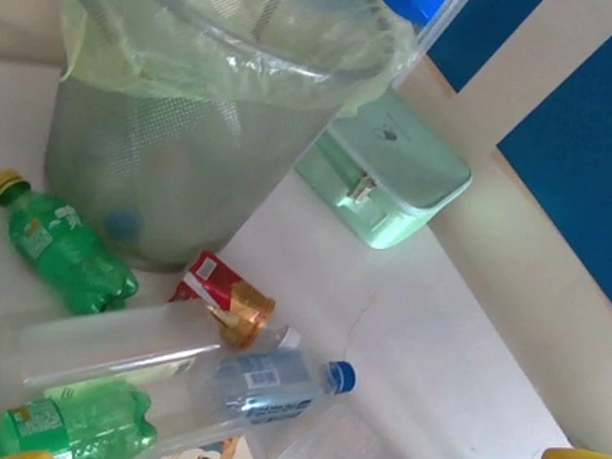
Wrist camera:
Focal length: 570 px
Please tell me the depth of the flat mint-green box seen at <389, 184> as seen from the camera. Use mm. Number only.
726
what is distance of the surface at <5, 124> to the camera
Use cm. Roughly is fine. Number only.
59
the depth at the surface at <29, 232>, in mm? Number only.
469
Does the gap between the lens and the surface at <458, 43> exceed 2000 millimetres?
no
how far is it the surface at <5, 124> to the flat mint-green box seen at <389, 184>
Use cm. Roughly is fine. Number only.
45
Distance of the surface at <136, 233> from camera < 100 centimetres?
yes
